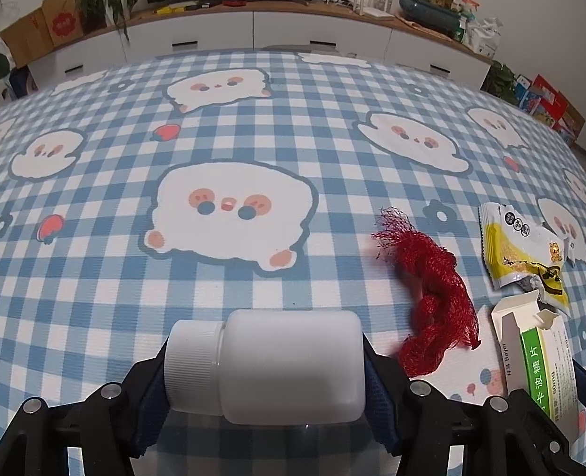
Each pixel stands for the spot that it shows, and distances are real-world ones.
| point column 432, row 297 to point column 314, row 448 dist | 9.0 centimeters |
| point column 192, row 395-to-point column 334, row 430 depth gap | 2.9 centimeters |
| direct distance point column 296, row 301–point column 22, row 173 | 27.1 centimeters |
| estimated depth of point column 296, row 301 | 14.2 centimeters |
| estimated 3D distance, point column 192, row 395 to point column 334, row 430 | 7.0 centimeters |
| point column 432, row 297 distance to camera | 13.0 centimeters |
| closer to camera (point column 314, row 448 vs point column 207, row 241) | point column 314, row 448 |
